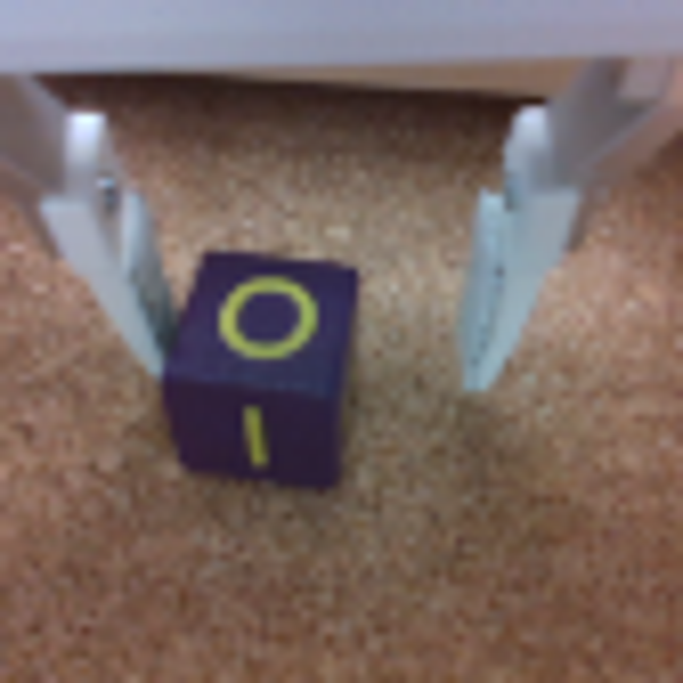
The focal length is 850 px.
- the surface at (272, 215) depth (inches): 9.2
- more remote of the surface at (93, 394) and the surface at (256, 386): surface at (93, 394)
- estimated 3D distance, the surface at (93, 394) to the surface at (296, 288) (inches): 2.4
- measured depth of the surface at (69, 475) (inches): 7.1
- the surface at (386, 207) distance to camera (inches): 9.3
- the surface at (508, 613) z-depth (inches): 6.4
